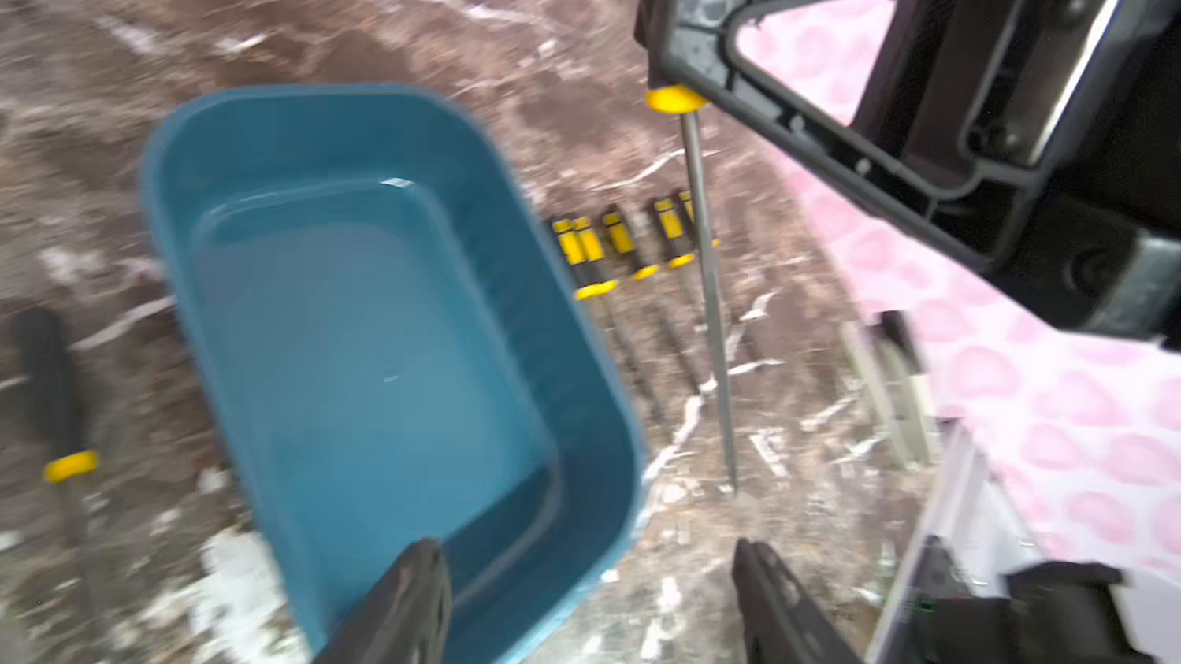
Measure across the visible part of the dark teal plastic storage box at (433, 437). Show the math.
True size ≈ 24.5 cm
Edge pixels: (291, 86), (523, 659)
Size in the image = √((523 - 291)² + (659 - 86)²) = 618 px
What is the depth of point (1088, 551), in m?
0.625
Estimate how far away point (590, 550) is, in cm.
26.1
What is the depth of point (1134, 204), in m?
0.090
